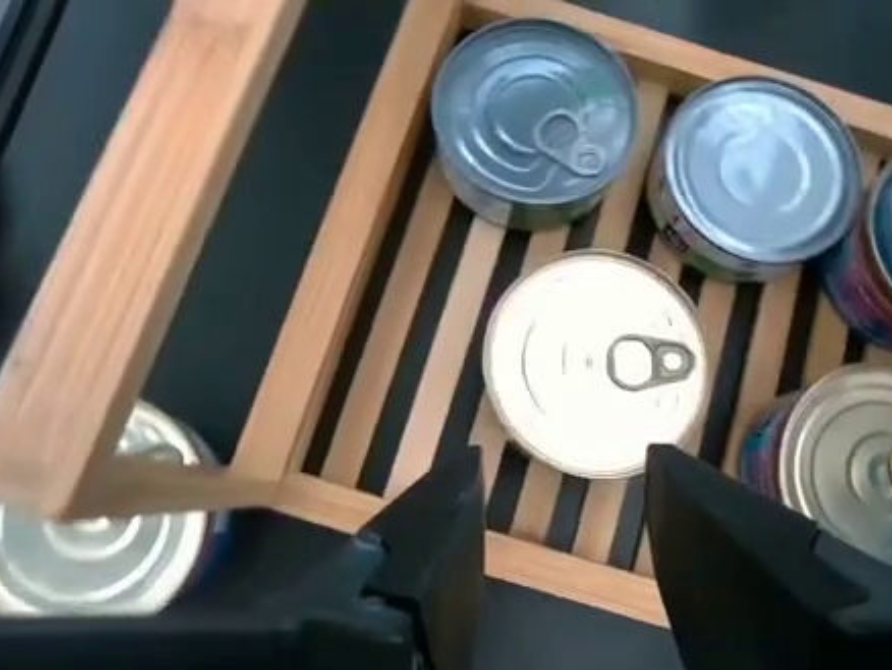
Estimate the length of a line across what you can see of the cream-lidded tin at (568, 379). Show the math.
Real size ≈ 8.5 cm
Edge pixels: (496, 416), (697, 316)
Size in the image = √((697 - 496)² + (416 - 316)²) = 225 px
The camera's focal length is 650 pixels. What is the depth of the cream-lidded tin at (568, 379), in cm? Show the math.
Depth = focal length × real size / size in the image = 650 × 8.5 / 225 = 24.6 cm
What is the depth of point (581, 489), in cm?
27.7
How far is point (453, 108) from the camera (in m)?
0.260
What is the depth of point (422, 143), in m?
0.300
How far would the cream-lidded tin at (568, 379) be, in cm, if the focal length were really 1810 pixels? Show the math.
Depth = focal length × real size / size in the image = 1810 × 8.5 / 225 = 68.4 cm
